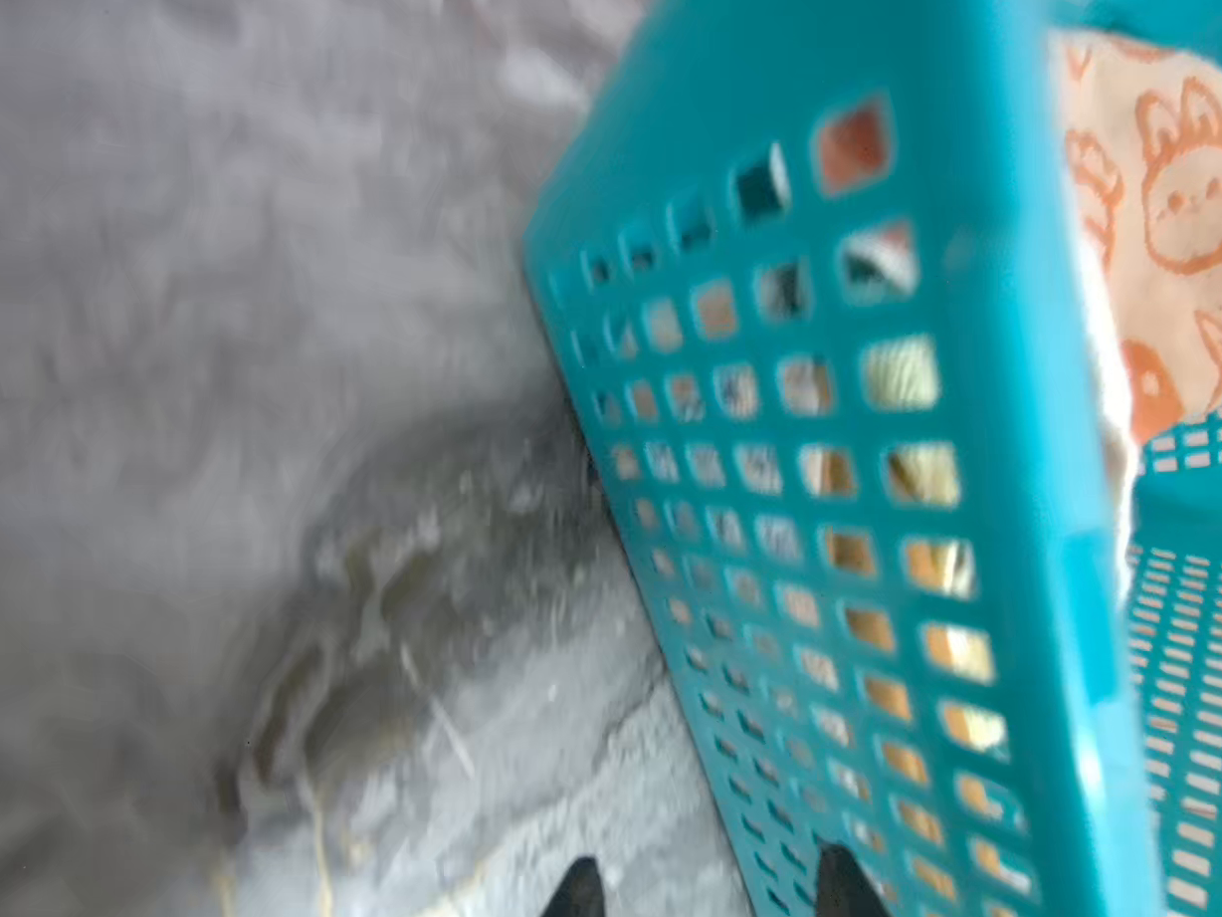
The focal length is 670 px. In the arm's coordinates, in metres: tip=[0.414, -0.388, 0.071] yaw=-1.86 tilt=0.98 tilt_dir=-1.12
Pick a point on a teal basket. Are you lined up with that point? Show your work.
Teal basket: at (964, 724)
Where the gripper would land if it went straight down: (499, 813)
Gap right in the picture ≈ 0.016 m
Gap up in the picture ≈ 0.024 m
Picture right, in the arm's axes = (cos(yaw), sin(yaw)) = (cos(-1.86), sin(-1.86)) = (-0.285, -0.958)
Picture up, in the arm's axes = (-sin(yaw), cos(yaw)) = (0.958, -0.285)
Move = gap right × picture right + gap up × picture up = 0.016 × (-0.285, -0.958) + 0.024 × (0.958, -0.285) = (0.018, -0.022) m
Goal = tip + move = (0.414, -0.388) + (0.018, -0.022) = (0.432, -0.410) m
Distance to move = √(0.018² + (-0.022)²) = 0.028 m
Lined up (within 0.02 m)? 0.028 ≥ 0.02, so no
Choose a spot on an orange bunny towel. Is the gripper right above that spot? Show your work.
Orange bunny towel: at (1183, 201)
Where the gripper would land if it went straight down: (499, 813)
Gap right in the picture ≈ 0.218 m
Gap up in the picture ≈ 0.175 m
Picture right, in the arm's axes = (cos(yaw), sin(yaw)) = (cos(-1.86), sin(-1.86)) = (-0.285, -0.958)
Picture up, in the arm's axes = (-sin(yaw), cos(yaw)) = (0.958, -0.285)
Move = gap right × picture right + gap up × picture up = 0.218 × (-0.285, -0.958) + 0.175 × (0.958, -0.285) = (0.106, -0.259) m
Goal = tip + move = (0.414, -0.388) + (0.106, -0.259) = (0.520, -0.647) m
Distance to move = √(0.106² + (-0.259)²) = 0.280 m
Lined up (within 0.02 m)? 0.280 ≥ 0.02, so no
